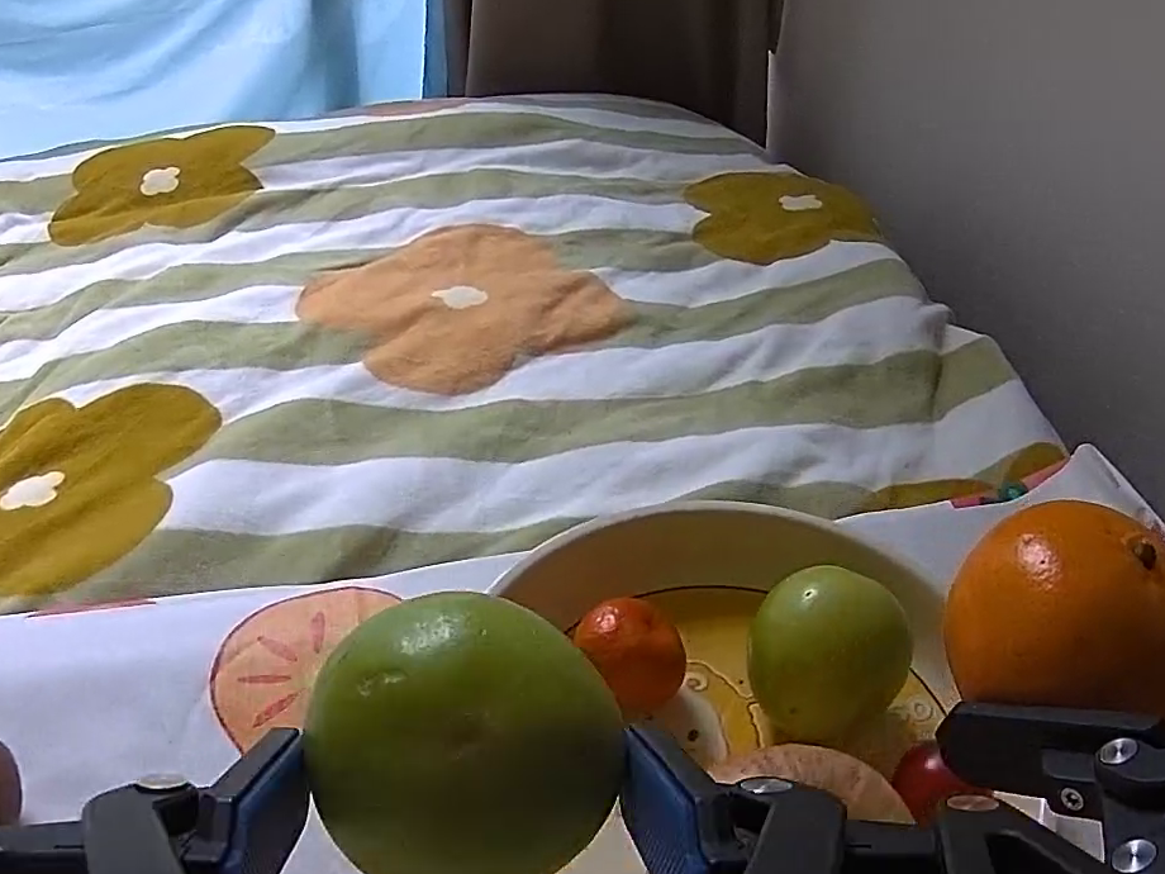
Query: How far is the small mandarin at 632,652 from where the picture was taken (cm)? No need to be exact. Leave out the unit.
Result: 29
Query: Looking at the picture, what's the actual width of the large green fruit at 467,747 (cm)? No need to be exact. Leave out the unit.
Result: 5
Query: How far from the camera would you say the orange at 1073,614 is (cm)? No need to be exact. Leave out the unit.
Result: 15
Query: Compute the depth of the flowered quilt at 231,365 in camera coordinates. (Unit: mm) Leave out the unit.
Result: 767
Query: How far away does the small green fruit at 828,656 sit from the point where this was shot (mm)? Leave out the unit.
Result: 270
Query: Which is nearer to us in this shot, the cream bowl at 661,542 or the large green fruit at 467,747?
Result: large green fruit
